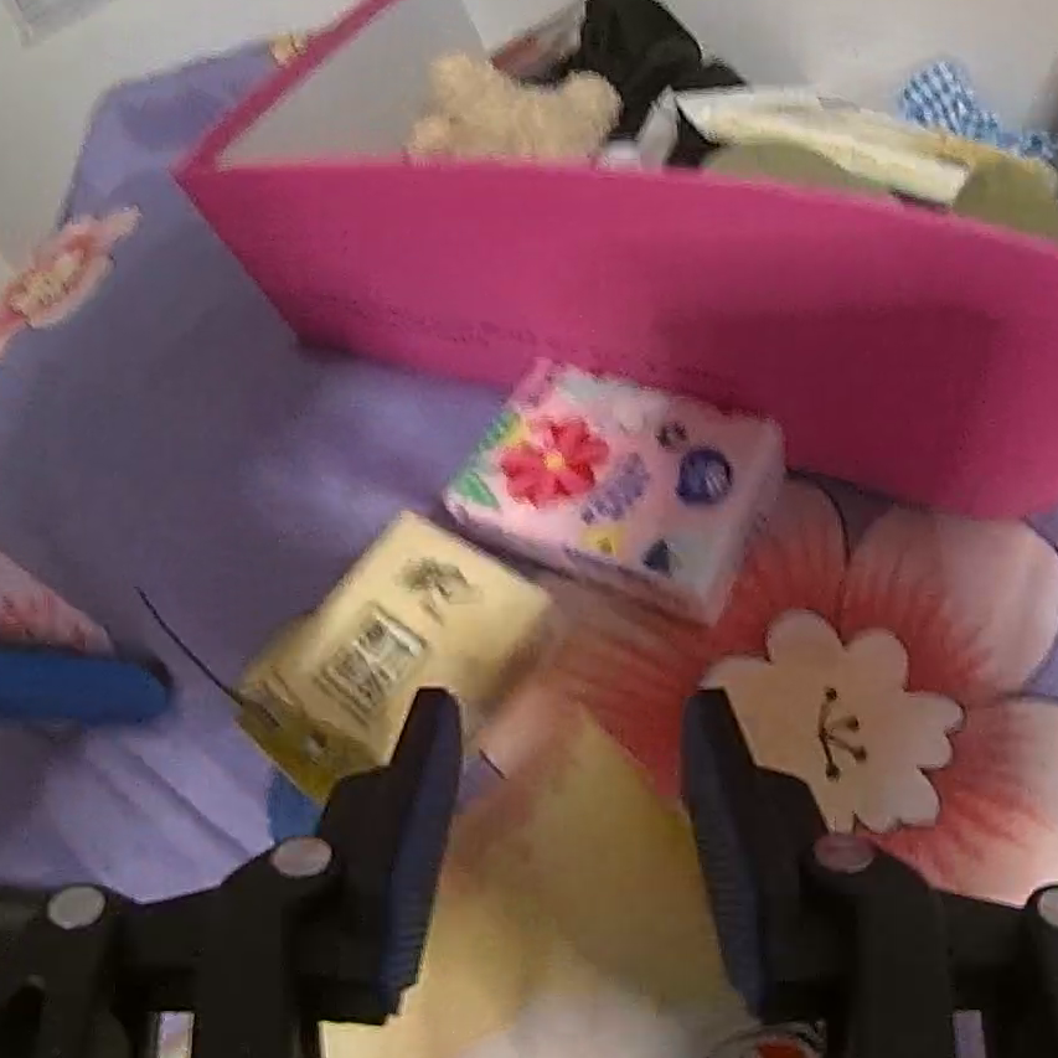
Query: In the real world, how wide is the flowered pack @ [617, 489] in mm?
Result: 53 mm
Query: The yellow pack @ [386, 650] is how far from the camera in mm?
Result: 177 mm
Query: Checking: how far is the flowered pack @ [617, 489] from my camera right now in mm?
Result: 185 mm
